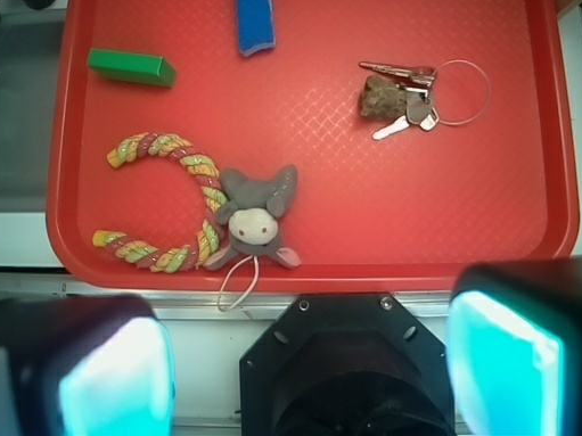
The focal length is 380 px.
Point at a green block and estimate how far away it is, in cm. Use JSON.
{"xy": [114, 65], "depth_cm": 27.4}
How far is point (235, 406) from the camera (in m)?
0.274
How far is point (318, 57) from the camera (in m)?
0.302
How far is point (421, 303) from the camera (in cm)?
27.9
